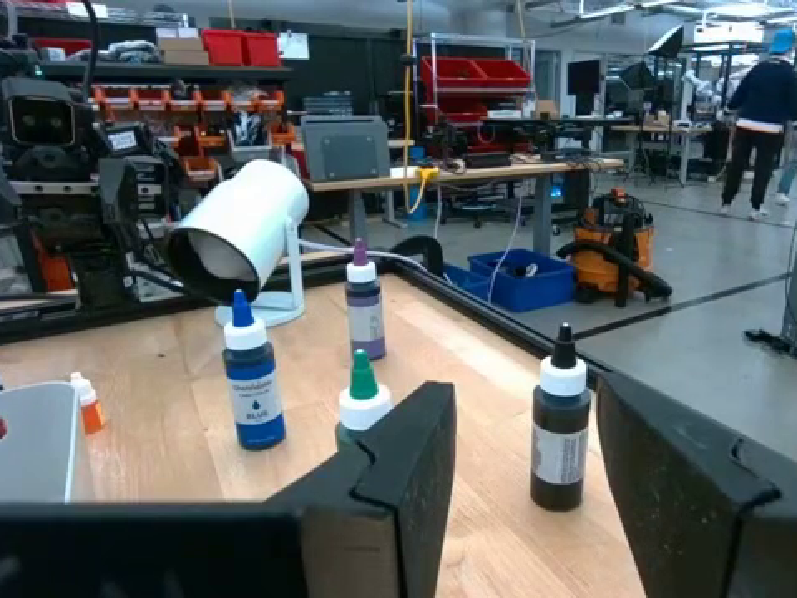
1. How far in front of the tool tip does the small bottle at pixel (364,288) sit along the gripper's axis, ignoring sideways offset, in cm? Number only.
38.0
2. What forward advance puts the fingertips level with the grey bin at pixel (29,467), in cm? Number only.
17.4
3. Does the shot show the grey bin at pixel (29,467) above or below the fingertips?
Below.
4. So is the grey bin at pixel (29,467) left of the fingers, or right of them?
left
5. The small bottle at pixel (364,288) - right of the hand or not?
No.
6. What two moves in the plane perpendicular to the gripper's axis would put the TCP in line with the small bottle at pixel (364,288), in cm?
left: 11.6, down: 11.0
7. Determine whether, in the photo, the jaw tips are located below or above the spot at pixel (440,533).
Above.
